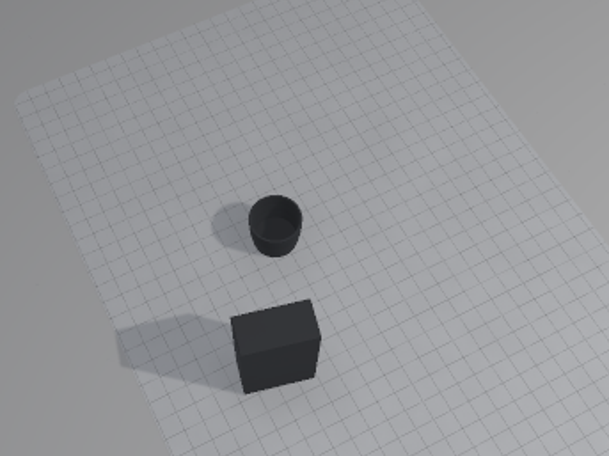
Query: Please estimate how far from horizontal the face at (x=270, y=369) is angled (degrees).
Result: 90 degrees.
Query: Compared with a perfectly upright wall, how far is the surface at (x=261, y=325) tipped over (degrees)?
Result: 90 degrees.
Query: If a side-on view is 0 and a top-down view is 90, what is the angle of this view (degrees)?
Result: 63 degrees.
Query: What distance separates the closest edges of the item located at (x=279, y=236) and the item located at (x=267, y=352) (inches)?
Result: 3 inches.
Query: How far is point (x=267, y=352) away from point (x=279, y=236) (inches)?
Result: 7 inches.
